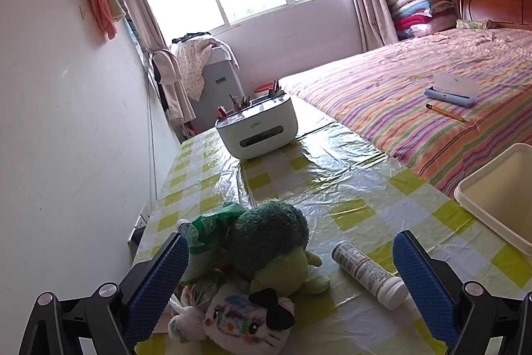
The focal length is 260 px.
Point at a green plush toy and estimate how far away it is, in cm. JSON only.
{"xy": [266, 243], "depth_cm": 25.3}
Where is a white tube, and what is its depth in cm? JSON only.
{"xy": [387, 287], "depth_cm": 21.7}
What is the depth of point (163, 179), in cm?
123.7
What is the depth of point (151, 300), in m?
0.07
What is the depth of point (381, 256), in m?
0.28
